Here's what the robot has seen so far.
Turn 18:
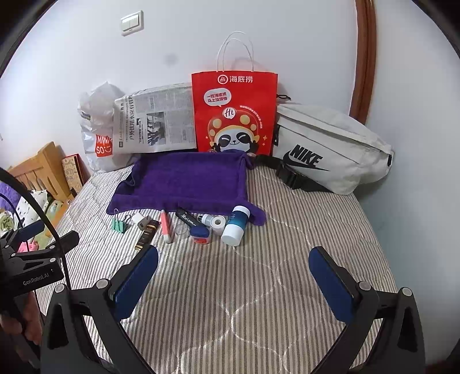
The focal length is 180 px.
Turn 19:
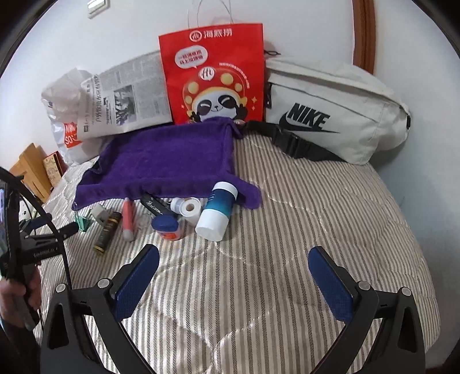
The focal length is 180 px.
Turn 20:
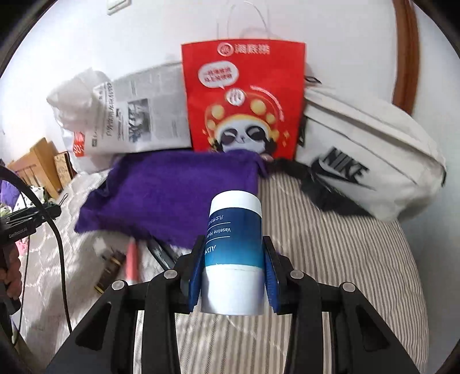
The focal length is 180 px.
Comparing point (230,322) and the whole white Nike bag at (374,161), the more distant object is the whole white Nike bag at (374,161).
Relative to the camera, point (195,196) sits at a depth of 12.7 inches.
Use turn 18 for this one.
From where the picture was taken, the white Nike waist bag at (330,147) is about 14.8 inches away.
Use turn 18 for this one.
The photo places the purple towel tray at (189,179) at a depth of 18.7 inches.
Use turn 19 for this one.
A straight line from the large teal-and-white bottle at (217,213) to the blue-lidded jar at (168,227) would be 2.5 inches long.
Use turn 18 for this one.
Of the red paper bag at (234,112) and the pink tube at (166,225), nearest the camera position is the pink tube.
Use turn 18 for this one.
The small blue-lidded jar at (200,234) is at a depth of 12.3 inches.
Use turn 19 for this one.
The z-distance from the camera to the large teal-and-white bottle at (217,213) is 8.5 inches.
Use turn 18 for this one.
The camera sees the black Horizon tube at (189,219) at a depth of 14.2 inches.
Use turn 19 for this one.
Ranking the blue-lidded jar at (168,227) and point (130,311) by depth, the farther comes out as the blue-lidded jar at (168,227).
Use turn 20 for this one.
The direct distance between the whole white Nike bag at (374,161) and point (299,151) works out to 6.4 inches.
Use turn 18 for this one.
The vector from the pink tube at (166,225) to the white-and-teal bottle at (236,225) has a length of 5.7 inches.
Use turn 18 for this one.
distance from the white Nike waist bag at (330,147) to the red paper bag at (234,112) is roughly 10.6 inches
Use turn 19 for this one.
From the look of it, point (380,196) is 10.1 inches from the camera.
